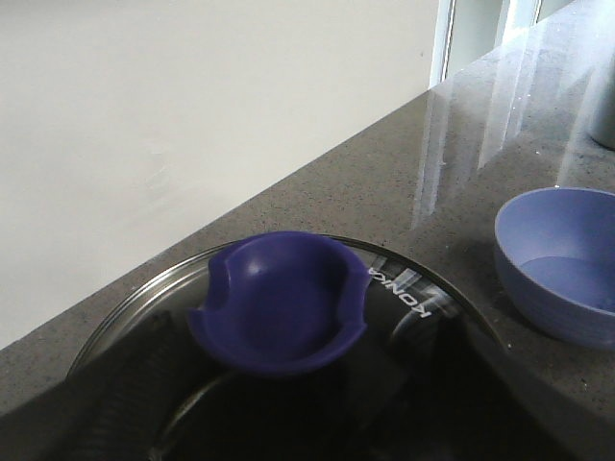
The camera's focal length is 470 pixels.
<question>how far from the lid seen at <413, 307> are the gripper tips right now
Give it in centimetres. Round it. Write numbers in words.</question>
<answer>Nine centimetres</answer>
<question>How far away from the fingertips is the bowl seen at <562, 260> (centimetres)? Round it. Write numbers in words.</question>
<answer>Thirty-seven centimetres</answer>
